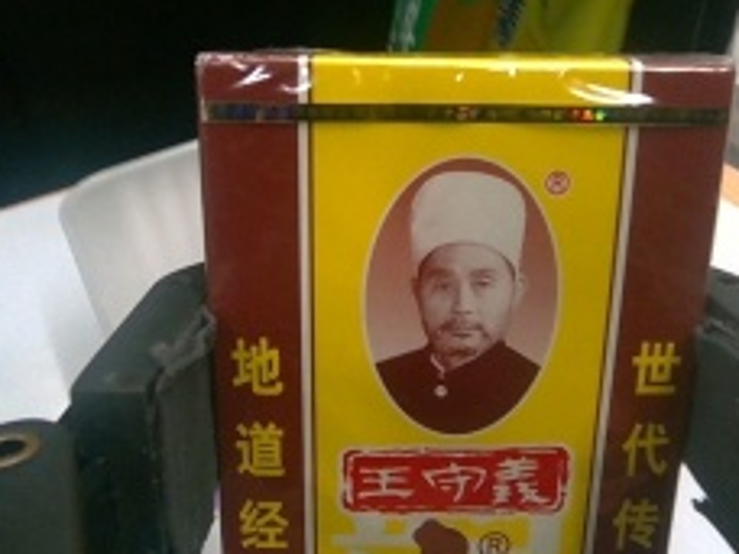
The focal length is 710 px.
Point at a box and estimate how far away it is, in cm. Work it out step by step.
Position in the image: (461, 212)
Edges: (218, 354), (692, 354)
Span in the image = 692 - 218 = 474 px
True span: about 5.6 cm
Distance = focal length * true span / span in the image = 710 * 5.6 / 474 = 8.4 cm
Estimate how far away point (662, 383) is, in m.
0.084
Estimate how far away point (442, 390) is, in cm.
8.4
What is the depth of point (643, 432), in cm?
8.6
